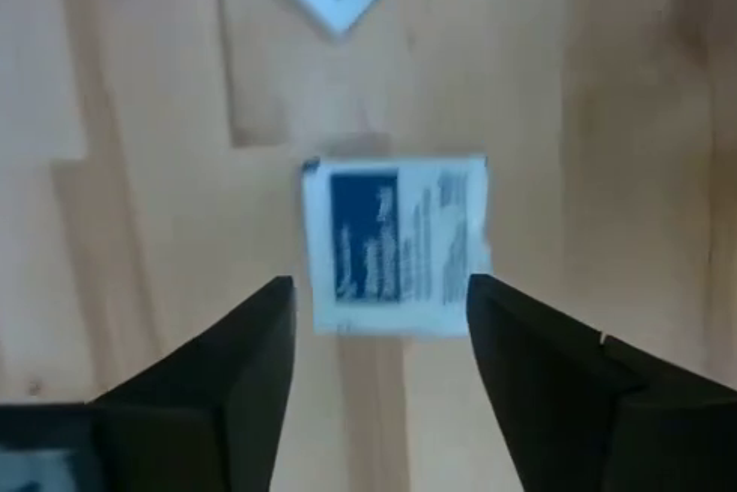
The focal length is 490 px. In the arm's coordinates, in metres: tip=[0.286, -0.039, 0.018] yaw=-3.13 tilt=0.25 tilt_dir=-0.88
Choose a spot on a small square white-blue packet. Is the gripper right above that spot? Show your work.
Small square white-blue packet: pixel (397, 246)
Going straight down, the gripper lands at: (398, 269)
Offset right in the image ≈ 0.000 m
Offset up in the image ≈ 0.007 m
Image right, in the arm's axes = (cos(yaw), sin(yaw)) = (cos(-3.13), sin(-3.13)) = (-1.000, -0.012)
Image up, in the arm's axes = (-sin(yaw), cos(yaw)) = (0.012, -1.000)
Move = offset right × image right + offset up × image up = 0.000 × (-1.000, -0.012) + 0.007 × (0.012, -1.000) = (0.000, -0.007) m
New position = tip + move = (0.286, -0.039) + (0.000, -0.007) = (0.286, -0.046) m
Length of the move = √(0.000² + (-0.007)²) = 0.007 m
Lined up (within 0.02 m)? 0.007 < 0.02, so yes
